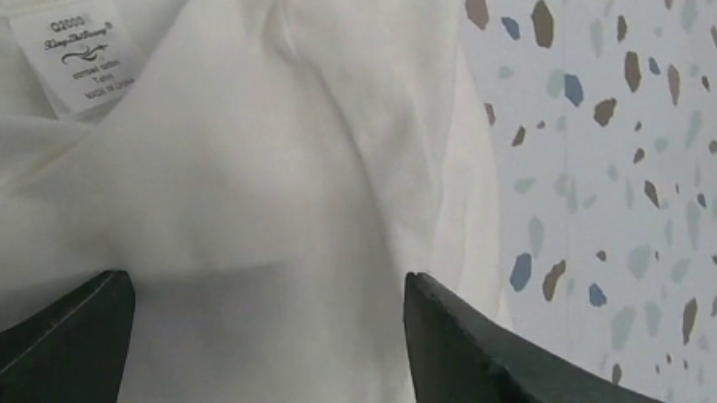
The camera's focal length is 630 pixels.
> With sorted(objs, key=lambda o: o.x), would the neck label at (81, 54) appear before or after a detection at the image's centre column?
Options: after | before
before
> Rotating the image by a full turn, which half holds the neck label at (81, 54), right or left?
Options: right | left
left
